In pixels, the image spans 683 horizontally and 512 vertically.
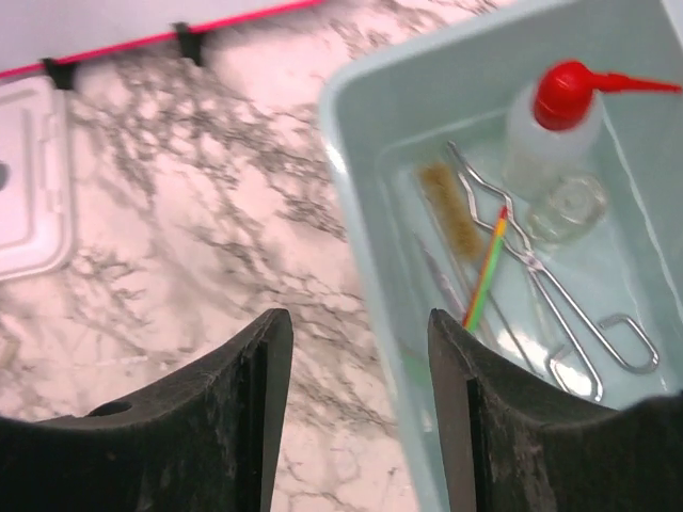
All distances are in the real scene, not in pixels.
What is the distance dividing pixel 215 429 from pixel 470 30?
265 mm

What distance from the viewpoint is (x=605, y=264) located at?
35.4cm

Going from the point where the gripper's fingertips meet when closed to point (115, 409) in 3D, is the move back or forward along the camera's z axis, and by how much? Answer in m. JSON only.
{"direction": "back", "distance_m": 0.074}

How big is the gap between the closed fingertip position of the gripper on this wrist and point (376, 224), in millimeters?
162

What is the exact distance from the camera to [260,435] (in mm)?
107

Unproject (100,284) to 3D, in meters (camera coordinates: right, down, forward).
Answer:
(-0.240, 0.028, 0.480)

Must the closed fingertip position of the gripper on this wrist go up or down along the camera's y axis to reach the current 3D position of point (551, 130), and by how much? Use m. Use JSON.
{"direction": "up", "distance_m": 0.097}

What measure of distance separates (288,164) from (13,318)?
1.090 feet

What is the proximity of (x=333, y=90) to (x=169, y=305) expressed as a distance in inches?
10.99

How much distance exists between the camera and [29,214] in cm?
49.5

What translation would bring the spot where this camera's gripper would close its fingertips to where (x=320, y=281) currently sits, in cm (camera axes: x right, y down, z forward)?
(-2.4, 0.3, 27.1)

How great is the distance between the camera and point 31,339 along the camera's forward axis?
1.615 ft

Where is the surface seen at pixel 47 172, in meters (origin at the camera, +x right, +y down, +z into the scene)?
(-0.305, -0.087, 0.502)

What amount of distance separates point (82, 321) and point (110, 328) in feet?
0.110

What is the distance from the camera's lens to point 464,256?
38.2 cm

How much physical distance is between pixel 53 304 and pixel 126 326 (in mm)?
90

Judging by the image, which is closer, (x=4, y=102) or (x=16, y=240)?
(x=16, y=240)

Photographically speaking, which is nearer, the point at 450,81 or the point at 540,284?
the point at 450,81

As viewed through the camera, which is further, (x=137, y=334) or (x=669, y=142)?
(x=137, y=334)

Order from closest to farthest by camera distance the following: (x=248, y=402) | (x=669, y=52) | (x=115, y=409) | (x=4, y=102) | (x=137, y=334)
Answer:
(x=115, y=409), (x=248, y=402), (x=669, y=52), (x=137, y=334), (x=4, y=102)

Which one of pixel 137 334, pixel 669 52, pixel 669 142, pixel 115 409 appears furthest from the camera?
pixel 137 334

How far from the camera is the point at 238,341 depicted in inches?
4.39

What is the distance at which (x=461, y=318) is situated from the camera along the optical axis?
1.236 feet

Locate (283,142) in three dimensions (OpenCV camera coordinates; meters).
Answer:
(-0.055, -0.109, 0.450)

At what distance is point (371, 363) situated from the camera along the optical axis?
398mm

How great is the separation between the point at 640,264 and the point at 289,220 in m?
0.296

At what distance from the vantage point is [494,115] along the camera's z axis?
35.6 cm
